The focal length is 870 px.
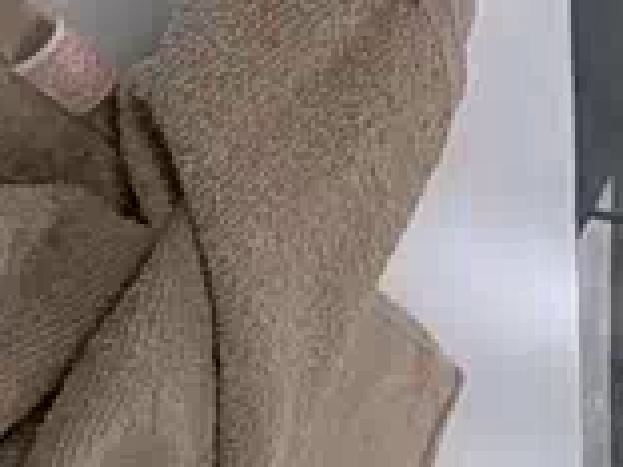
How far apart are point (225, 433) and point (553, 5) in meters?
0.400

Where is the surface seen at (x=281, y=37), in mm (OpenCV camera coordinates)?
(-8, -53, 232)

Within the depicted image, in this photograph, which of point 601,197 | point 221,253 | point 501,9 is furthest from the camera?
point 601,197

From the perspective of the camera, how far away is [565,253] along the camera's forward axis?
2.194 ft

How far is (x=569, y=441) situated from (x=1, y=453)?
65.4 centimetres

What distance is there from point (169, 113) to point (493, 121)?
31.6cm

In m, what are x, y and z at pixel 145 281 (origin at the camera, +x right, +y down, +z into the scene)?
(-0.044, 0.013, 0.226)

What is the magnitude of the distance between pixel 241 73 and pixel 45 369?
9.2 centimetres

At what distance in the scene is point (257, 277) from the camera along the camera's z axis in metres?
0.237

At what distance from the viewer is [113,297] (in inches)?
8.96

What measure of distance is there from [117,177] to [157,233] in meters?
0.029

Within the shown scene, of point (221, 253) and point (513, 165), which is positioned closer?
point (221, 253)

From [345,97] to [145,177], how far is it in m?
0.061

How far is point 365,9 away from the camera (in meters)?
0.244

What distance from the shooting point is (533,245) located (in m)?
0.603

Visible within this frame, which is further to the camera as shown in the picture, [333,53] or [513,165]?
[513,165]

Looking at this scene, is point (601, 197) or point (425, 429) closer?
point (425, 429)

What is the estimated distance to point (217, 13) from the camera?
22.7 cm

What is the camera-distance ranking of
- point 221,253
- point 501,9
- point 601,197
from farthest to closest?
1. point 601,197
2. point 501,9
3. point 221,253

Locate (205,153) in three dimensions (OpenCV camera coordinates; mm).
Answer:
(-28, -21, 225)

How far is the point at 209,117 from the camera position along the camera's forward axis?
0.224 metres

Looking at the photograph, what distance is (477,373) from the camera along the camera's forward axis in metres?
0.563

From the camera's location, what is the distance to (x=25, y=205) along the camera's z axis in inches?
7.99
